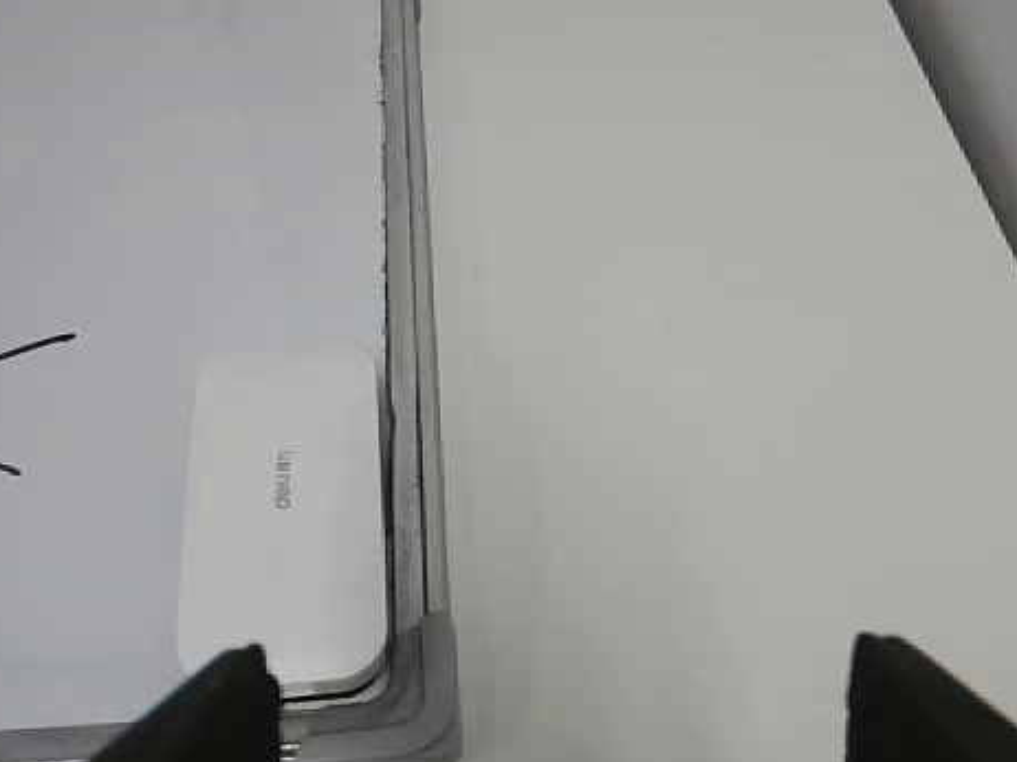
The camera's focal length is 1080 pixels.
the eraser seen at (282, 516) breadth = 6.0 centimeters
